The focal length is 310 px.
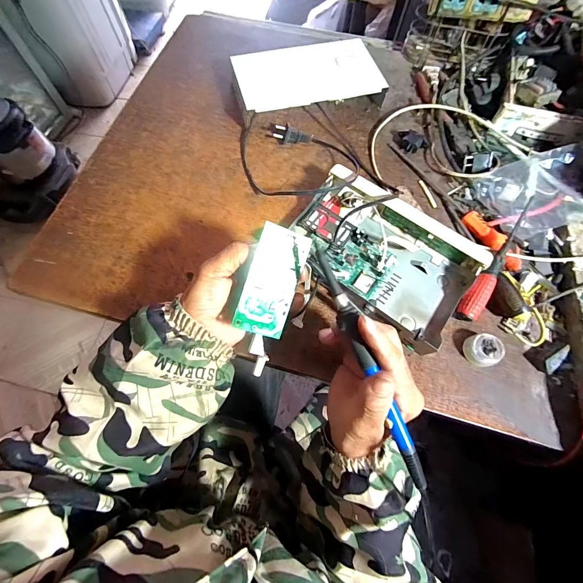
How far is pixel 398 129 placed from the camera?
49.5 cm

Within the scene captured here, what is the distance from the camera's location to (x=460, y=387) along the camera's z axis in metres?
0.357

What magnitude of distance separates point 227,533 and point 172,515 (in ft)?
0.220

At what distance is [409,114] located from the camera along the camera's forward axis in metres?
0.503

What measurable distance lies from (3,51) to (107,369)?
1.884 metres

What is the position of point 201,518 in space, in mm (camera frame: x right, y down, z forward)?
(-89, 220, 301)

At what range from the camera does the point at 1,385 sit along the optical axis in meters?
1.046

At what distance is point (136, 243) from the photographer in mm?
387

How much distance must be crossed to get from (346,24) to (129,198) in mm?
1753

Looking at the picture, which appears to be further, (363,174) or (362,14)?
(362,14)

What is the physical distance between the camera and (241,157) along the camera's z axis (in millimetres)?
445

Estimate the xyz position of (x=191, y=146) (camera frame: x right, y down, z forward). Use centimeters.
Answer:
(-15.5, -22.1, 45.1)

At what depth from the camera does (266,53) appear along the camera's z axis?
0.486 meters

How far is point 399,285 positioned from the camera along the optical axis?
39.1 cm

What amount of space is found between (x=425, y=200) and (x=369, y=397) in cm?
32.1

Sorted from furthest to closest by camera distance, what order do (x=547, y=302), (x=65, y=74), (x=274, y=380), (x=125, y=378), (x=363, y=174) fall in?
(x=65, y=74) > (x=274, y=380) > (x=363, y=174) > (x=547, y=302) > (x=125, y=378)

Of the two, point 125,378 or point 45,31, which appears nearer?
point 125,378

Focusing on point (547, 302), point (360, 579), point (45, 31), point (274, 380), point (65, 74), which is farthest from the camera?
point (65, 74)

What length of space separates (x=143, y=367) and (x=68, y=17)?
75.37 inches

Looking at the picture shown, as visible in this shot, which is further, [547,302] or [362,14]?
[362,14]

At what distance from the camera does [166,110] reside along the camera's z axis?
0.472 metres

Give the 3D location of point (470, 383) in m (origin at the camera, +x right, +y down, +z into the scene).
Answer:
(0.196, 0.101, 0.360)

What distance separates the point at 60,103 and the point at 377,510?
2.154 meters
